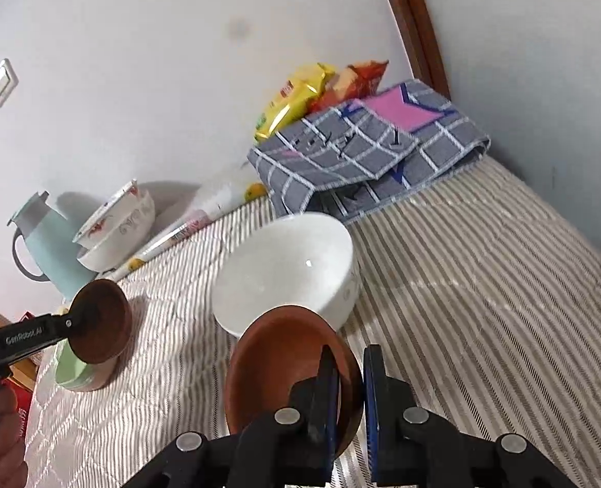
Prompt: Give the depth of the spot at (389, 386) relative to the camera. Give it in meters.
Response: 0.083 meters

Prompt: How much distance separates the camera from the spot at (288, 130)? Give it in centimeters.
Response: 42.6 centimeters

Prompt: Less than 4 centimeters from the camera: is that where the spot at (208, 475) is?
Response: no

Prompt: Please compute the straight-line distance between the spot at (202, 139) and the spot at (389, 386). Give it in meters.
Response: 0.622 meters

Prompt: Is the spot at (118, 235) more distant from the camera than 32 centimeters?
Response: yes

